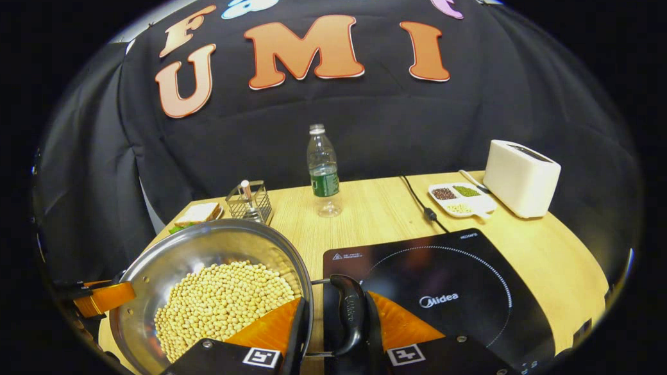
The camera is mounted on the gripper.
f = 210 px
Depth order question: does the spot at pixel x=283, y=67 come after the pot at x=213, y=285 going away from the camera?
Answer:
Yes
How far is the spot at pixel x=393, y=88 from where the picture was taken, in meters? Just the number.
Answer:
0.625
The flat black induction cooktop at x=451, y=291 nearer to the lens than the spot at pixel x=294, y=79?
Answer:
Yes
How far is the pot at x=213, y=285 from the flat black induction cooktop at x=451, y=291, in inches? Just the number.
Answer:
12.2
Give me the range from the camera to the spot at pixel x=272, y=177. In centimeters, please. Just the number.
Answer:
77.8
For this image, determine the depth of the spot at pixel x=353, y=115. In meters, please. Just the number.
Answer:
0.674
